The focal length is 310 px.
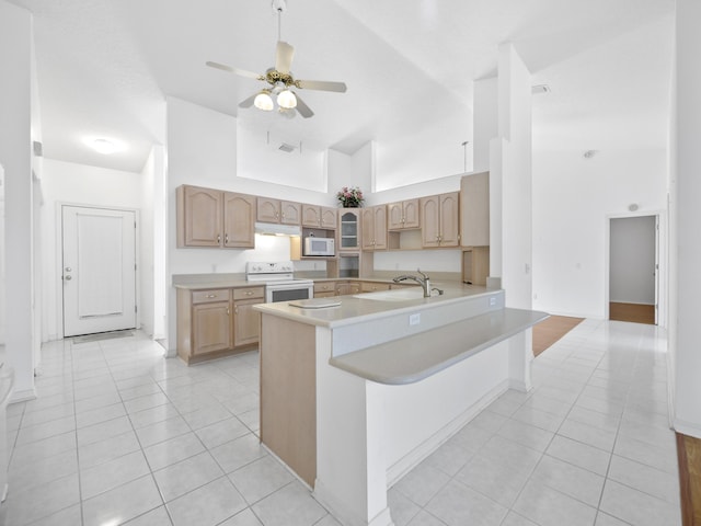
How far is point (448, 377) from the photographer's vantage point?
221 cm

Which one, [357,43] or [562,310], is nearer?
[357,43]

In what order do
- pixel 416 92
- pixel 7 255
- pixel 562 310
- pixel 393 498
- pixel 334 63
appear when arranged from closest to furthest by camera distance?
pixel 393 498
pixel 7 255
pixel 334 63
pixel 416 92
pixel 562 310

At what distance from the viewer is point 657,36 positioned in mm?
2867

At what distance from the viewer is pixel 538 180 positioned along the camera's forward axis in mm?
6941

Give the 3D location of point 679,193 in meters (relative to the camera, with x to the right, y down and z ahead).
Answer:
(2.41, -0.51, 2.27)

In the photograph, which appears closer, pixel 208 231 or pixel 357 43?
pixel 357 43

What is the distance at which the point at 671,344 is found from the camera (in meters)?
2.83

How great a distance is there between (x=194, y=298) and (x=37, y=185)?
7.54 ft

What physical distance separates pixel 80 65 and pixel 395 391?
4.30 m

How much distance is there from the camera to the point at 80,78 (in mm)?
3346

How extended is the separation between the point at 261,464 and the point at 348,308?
1.10 meters

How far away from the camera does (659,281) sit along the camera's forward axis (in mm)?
5559

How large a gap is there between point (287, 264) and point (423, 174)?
9.02 ft

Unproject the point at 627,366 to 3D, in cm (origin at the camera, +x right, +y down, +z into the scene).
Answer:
(319, 119, 359)

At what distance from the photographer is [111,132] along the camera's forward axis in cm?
444

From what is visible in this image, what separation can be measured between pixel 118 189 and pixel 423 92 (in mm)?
5569

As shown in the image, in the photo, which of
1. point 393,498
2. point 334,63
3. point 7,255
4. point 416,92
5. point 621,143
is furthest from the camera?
point 621,143

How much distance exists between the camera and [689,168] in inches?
86.9

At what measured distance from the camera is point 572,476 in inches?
71.1

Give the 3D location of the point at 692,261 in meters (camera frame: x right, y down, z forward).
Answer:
(2.43, -0.01, 2.21)

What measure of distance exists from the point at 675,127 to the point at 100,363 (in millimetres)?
6236

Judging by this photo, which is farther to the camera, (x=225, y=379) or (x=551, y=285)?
(x=551, y=285)
